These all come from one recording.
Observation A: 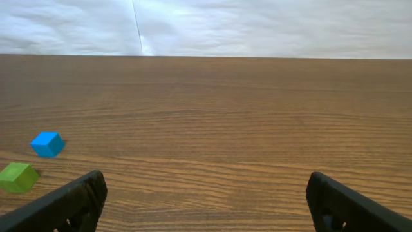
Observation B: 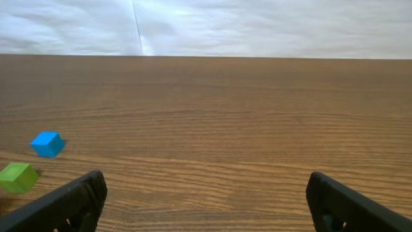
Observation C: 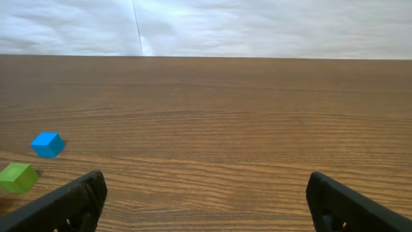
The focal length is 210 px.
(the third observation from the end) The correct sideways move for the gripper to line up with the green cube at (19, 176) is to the left.
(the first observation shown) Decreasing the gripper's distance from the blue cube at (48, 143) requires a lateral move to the left.
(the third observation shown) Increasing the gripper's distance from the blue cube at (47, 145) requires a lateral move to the right.
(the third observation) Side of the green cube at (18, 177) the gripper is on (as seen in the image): right
